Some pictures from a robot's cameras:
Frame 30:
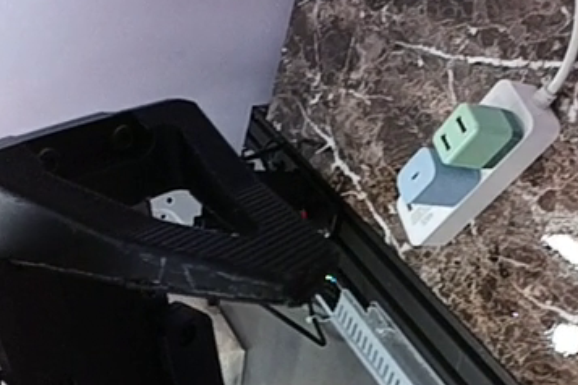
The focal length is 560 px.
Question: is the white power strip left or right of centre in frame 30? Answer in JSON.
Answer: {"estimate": "right"}

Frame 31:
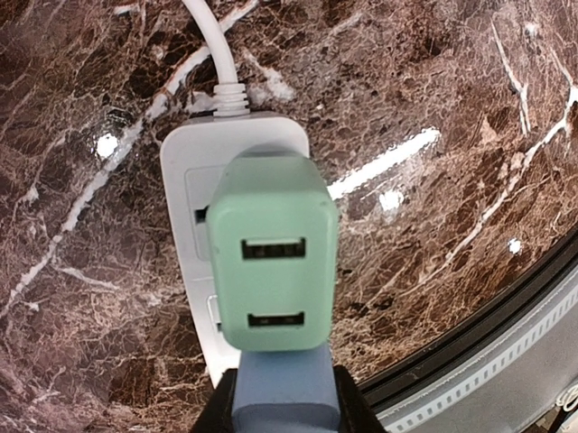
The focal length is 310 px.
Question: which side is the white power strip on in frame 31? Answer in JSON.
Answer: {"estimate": "left"}

